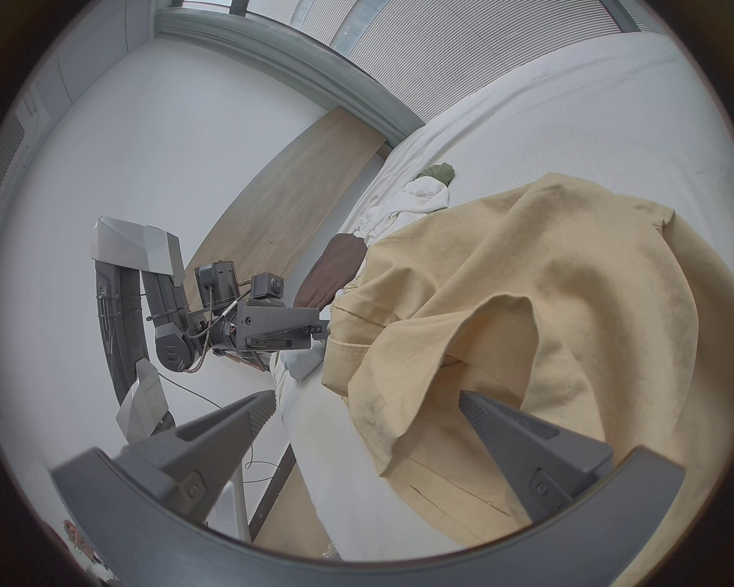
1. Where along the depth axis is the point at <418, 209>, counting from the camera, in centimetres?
The depth is 31 cm.
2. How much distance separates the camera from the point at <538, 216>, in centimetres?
Roughly 9 cm from the viewpoint.
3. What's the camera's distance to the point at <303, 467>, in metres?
0.24 m.
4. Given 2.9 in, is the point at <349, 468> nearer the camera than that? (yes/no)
No.
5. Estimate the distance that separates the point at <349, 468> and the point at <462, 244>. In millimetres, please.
I'd say 264 mm.
